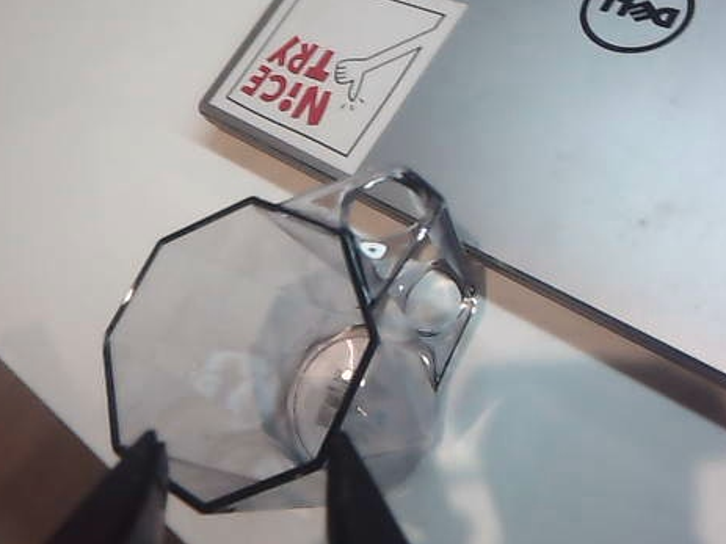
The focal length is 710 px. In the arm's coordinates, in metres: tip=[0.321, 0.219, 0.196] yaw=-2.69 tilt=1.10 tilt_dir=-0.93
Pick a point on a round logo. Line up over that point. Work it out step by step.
Round logo: pixel (642, 7)
Going straight down, the gripper lands at: (473, 541)
Error right in the image ≈ 0.086 m
Error up in the image ≈ 0.183 m
Image right, in the arm's axes = (cos(yaw), sin(yaw)) = (cos(-2.69), sin(-2.69)) = (-0.900, -0.436)
Image up, in the arm's axes = (-sin(yaw), cos(yaw)) = (0.436, -0.900)
Move = error right * image right + error up * image up = 0.086 * (-0.900, -0.436) + 0.183 * (0.436, -0.900) = (0.002, -0.202) m
Goal = tip + move = (0.321, 0.219) + (0.002, -0.202) = (0.323, 0.017) m
Length of the move = sqrt(0.002^2 + (-0.202)^2) = 0.202 m
Lined up to begin with (within 0.02 m)? 0.202 >= 0.02, so no
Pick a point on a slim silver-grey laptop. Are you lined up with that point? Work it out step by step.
Slim silver-grey laptop: pixel (604, 119)
Going straight down, the gripper lands at: (473, 541)
Error right in the image ≈ 0.065 m
Error up in the image ≈ 0.136 m
Image right, in the arm's axes = (cos(yaw), sin(yaw)) = (cos(-2.69), sin(-2.69)) = (-0.900, -0.436)
Image up, in the arm's axes = (-sin(yaw), cos(yaw)) = (0.436, -0.900)
Move = error right * image right + error up * image up = 0.065 * (-0.900, -0.436) + 0.136 * (0.436, -0.900) = (0.001, -0.151) m
Goal = tip + move = (0.321, 0.219) + (0.001, -0.151) = (0.322, 0.068) m
Length of the move = sqrt(0.001^2 + (-0.151)^2) = 0.151 m
Lined up (within 0.02 m)? 0.151 >= 0.02, so no
